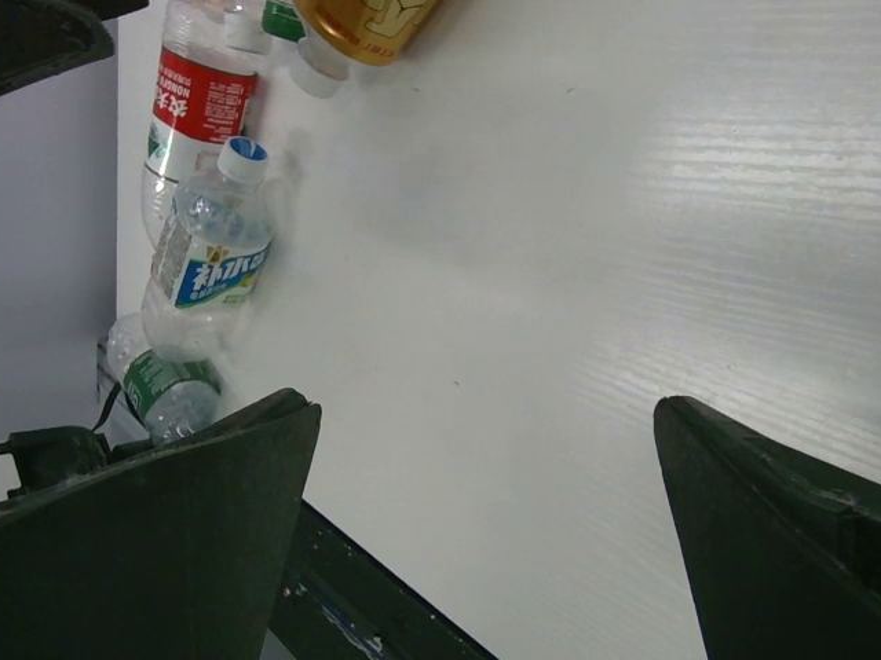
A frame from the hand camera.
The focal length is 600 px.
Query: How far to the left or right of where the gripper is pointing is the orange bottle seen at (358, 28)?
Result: The off-center distance of the orange bottle seen at (358, 28) from the gripper centerline is 6.6 centimetres left.
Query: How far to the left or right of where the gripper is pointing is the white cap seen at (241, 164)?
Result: The off-center distance of the white cap seen at (241, 164) from the gripper centerline is 16.8 centimetres left.
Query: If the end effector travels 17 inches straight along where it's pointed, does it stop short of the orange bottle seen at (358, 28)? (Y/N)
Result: N
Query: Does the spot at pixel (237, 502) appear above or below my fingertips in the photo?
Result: In the photo, the spot at pixel (237, 502) is below the fingertips.
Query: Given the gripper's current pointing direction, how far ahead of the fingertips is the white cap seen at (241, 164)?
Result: Along the tool axis, the white cap seen at (241, 164) sits beyond the tool tip by 25.7 centimetres.
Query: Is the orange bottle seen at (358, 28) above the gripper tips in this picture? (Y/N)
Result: Y.
